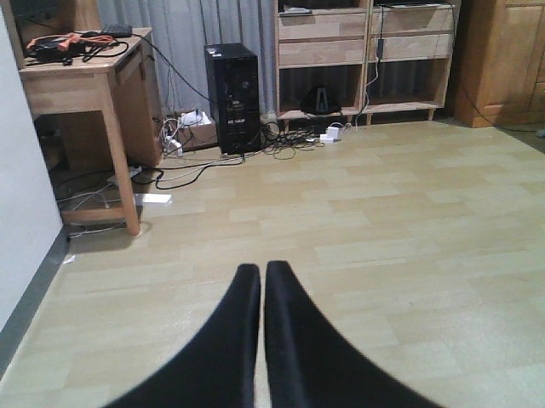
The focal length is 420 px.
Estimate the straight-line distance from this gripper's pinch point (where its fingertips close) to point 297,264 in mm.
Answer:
1395

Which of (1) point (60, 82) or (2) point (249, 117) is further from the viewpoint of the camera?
(2) point (249, 117)

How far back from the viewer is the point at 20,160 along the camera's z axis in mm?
1392

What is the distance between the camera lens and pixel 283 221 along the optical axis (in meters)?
1.76

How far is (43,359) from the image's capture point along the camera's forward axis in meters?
1.25

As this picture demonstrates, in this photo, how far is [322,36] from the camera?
2.66 m

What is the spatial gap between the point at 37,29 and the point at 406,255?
1.86m

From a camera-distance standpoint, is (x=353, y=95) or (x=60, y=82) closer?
(x=60, y=82)

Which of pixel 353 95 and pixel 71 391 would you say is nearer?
pixel 71 391

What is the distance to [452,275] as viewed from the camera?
142.0 cm

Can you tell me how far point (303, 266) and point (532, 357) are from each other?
703 mm

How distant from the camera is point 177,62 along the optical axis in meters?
3.03

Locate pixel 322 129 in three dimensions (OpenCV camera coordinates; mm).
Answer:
(379, -363, 2713)

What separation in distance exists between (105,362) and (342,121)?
2.03 meters

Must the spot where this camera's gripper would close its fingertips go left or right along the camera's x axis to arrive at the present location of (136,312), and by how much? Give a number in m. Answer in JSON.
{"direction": "left", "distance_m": 0.397}

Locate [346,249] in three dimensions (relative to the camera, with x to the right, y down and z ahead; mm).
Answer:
(306, 236, 1564)

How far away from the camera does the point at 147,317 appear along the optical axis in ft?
4.30

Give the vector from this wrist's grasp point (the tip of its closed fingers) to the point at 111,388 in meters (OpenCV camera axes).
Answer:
(-0.410, 0.518, 1.028)

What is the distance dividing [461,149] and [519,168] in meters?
0.31

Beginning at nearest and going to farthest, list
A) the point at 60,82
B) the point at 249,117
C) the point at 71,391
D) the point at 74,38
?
1. the point at 71,391
2. the point at 60,82
3. the point at 74,38
4. the point at 249,117

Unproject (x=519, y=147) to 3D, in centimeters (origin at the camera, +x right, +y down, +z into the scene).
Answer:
(153.5, -23.1, 255.5)

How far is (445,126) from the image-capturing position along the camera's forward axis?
2.74 meters

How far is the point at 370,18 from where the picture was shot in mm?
2641

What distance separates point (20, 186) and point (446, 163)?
1.94 m

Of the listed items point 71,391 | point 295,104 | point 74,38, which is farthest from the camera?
point 295,104

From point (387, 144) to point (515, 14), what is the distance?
112.7cm

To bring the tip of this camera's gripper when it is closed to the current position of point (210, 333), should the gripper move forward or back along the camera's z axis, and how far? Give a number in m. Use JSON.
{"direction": "back", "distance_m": 0.052}
